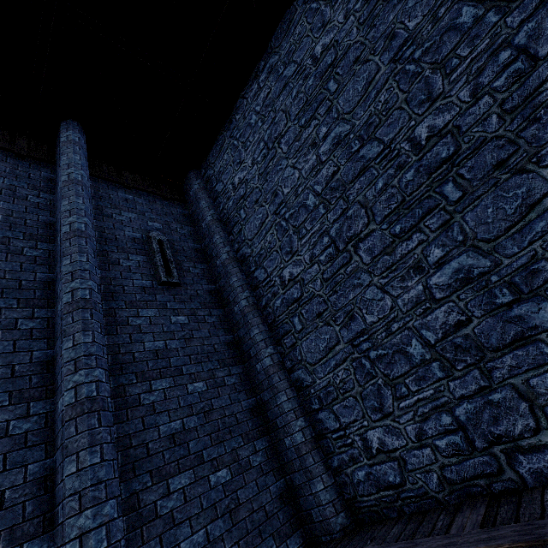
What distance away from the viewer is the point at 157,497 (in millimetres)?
3844

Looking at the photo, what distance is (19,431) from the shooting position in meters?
3.44

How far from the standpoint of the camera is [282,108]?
6.67 metres

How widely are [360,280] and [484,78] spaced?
10.9 ft

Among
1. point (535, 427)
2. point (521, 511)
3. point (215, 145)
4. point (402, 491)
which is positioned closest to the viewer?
point (521, 511)

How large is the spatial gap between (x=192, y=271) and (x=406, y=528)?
627 cm

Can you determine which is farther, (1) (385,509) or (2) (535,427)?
(1) (385,509)

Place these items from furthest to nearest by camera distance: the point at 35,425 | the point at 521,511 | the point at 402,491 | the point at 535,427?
the point at 402,491 > the point at 35,425 > the point at 535,427 > the point at 521,511

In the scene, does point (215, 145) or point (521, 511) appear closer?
point (521, 511)

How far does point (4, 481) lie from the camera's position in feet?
10.2

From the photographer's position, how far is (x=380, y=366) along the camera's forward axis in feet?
14.5

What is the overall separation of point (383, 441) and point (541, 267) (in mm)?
3236

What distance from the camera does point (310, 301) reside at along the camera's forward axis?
5539 mm

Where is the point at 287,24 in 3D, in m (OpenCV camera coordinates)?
(0.33, -6.24, 6.85)

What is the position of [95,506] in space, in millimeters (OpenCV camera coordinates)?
(-1853, 2413, 2844)

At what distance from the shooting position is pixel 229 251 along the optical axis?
7.36 metres

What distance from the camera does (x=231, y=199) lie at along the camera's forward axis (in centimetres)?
785

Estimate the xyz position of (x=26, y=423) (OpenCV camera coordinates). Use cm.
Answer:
(-318, 192, 353)

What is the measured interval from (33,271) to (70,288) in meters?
1.22

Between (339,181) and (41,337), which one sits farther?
(339,181)

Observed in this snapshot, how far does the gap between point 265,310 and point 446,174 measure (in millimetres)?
4337

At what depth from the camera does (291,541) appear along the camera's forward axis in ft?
14.8

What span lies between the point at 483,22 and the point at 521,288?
3760 millimetres
